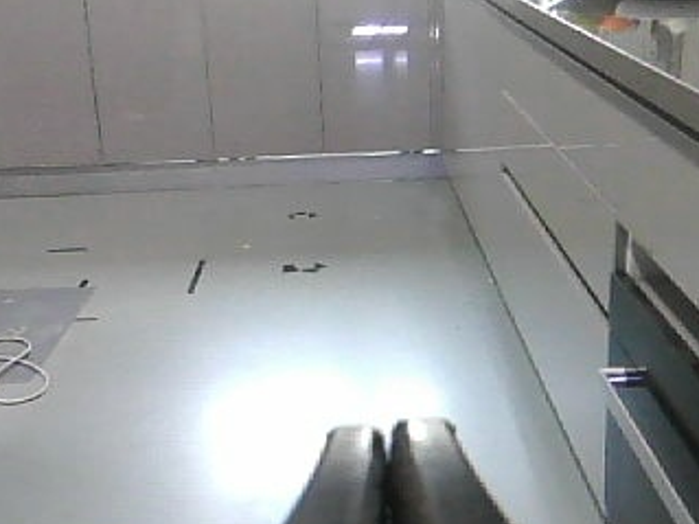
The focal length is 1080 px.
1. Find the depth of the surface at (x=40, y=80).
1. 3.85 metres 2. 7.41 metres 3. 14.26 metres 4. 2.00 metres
1.
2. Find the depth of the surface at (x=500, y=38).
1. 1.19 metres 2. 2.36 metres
2.
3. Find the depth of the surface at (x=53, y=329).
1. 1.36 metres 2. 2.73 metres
2.
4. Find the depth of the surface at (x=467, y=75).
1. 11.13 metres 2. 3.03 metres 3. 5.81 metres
2.
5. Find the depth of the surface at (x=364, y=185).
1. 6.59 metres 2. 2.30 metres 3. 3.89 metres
3.
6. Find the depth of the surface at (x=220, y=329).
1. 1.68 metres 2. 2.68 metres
2.
